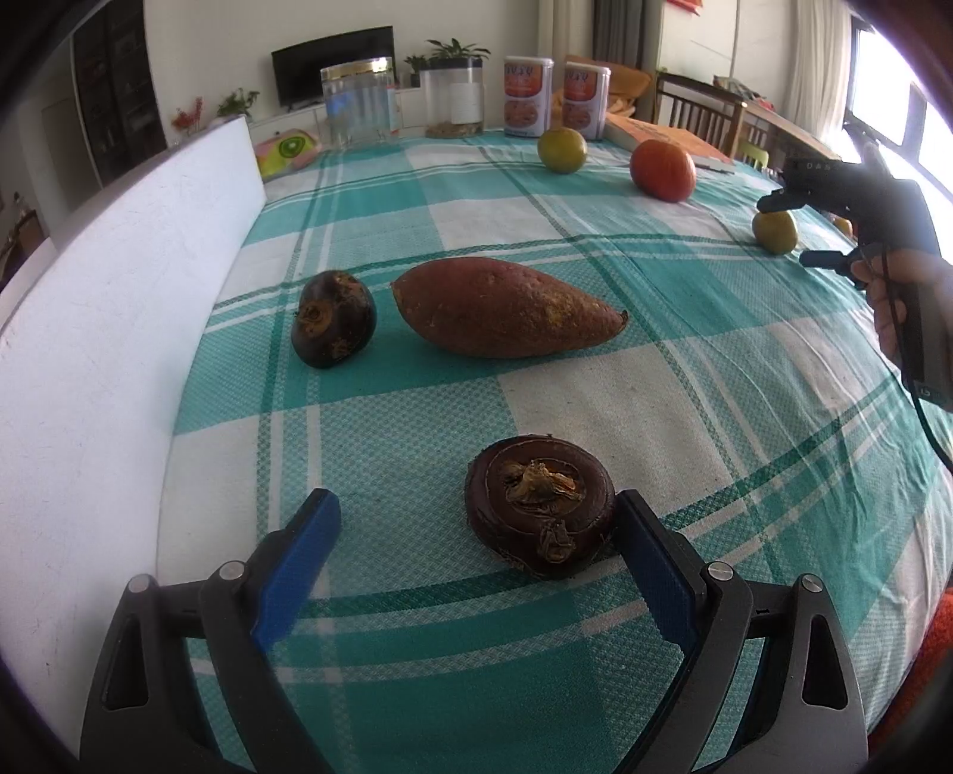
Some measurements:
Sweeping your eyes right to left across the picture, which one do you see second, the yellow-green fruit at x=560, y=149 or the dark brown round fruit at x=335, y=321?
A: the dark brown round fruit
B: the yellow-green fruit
A
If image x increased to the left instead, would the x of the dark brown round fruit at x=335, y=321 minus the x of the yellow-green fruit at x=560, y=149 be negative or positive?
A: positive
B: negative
A
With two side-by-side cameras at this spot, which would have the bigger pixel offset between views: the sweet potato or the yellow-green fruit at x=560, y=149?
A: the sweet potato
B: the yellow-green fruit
A
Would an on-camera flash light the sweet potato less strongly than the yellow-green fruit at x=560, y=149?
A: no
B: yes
A
